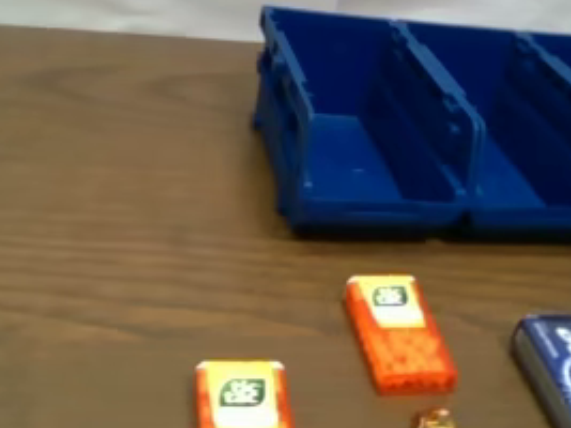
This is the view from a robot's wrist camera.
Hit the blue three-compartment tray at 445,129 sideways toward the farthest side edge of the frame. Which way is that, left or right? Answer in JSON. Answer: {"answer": "left"}
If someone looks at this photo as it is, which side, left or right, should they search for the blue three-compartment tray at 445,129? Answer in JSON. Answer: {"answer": "right"}
